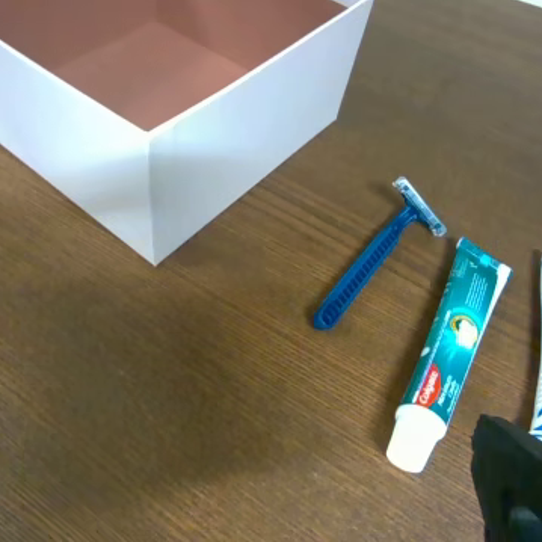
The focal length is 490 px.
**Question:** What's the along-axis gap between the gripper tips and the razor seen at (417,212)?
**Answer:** approx. 22.2cm

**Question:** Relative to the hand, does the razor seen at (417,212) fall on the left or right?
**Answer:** right

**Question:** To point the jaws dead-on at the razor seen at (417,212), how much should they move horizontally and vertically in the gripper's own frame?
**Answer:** 12.6cm to the right; 2.4cm down

